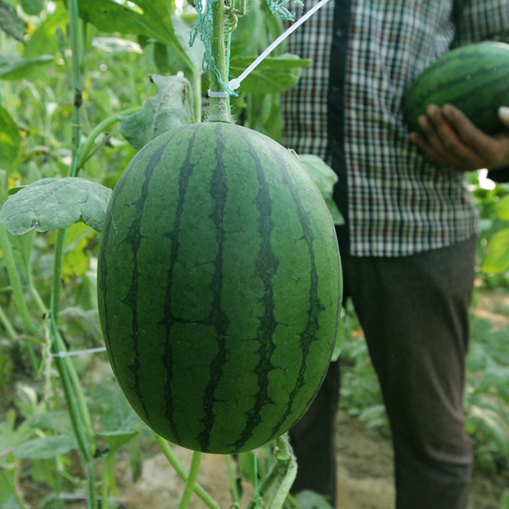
[request] i need the depth for the white zip tie at (x=79, y=352)
[reply] about 695 mm
[request] What's the camera depth reading for the surface at (x=171, y=238)?
[reply] about 514 mm
[request] Quick one: depth of the watermelon at (x=217, y=287)?
[reply] about 507 mm
